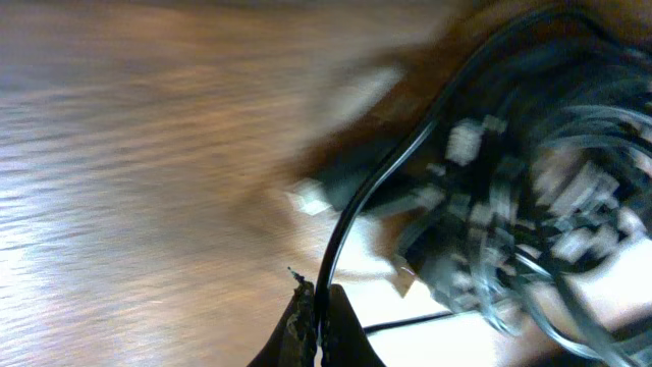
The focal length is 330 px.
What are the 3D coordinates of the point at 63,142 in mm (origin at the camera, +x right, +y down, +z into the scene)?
(-51, -8, 64)

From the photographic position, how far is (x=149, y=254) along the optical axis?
0.086 metres

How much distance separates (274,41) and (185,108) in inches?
0.90

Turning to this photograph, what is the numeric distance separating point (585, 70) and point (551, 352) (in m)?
0.295

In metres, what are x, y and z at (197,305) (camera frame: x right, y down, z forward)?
(-0.041, 0.038, 0.104)

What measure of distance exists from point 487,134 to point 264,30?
0.061 m

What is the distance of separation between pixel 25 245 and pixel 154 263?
27mm

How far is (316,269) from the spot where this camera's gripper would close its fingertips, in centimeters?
2.0

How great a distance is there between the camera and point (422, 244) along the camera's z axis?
10.3cm

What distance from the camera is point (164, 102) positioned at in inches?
2.59

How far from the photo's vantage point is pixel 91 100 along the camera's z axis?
6.1 cm

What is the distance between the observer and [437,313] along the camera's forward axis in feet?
0.543

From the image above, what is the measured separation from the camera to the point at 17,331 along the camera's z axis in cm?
8.6

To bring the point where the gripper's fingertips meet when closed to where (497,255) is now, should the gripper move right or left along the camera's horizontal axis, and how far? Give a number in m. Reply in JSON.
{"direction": "right", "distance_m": 0.050}

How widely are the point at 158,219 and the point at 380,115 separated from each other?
6.1cm

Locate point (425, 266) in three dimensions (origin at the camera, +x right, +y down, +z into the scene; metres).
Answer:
(0.031, 0.026, 0.103)

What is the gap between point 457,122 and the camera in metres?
0.089

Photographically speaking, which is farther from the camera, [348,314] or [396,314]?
[396,314]

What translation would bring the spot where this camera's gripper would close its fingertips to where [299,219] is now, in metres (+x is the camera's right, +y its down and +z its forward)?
(-0.007, -0.023, 0.002)

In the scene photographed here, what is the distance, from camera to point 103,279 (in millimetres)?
86

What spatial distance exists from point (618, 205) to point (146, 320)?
166 mm

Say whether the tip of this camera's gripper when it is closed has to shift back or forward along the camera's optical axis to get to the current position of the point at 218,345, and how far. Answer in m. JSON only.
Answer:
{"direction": "forward", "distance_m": 0.025}

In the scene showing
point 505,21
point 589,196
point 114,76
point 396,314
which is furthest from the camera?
point 396,314

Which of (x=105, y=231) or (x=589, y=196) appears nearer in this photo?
(x=105, y=231)

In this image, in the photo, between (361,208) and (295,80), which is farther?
(361,208)

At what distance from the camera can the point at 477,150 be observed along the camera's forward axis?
0.289ft

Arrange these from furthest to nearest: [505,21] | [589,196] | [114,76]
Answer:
[589,196]
[505,21]
[114,76]
